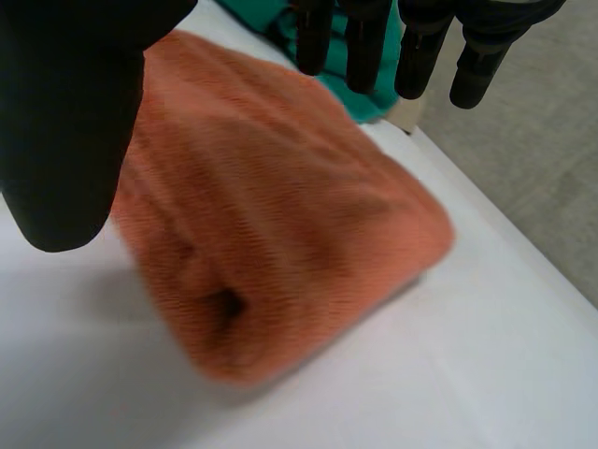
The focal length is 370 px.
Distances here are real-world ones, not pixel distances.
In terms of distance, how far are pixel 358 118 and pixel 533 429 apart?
15.64 inches

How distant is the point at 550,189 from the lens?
2.092 feet

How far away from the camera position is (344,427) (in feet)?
0.544

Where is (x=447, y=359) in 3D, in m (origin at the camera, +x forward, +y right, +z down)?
(0.235, 0.097, 0.089)

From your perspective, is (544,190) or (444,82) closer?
(544,190)

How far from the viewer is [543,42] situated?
647 millimetres

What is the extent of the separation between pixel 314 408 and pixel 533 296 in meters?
0.373

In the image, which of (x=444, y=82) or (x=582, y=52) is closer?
(x=582, y=52)

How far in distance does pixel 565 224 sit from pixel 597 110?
0.189 metres

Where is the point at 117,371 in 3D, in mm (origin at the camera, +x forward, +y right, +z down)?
(137, -67, 56)

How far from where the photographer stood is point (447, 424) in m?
0.196

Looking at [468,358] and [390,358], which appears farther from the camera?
[468,358]

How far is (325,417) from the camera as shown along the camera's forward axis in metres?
0.165

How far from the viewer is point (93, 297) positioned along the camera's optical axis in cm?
14.8

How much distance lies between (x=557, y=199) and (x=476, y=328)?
480mm

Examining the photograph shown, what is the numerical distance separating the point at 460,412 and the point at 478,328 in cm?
9.8

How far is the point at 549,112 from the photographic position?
25.18 inches

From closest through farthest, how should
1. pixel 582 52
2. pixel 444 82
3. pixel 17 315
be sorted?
pixel 17 315 < pixel 582 52 < pixel 444 82

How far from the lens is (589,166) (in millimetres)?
601

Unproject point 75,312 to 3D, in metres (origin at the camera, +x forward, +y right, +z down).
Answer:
(0.141, -0.085, 0.035)

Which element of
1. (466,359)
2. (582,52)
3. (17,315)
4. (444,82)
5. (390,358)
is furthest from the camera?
(444,82)

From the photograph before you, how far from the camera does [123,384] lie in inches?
5.36

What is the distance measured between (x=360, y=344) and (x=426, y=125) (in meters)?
0.701
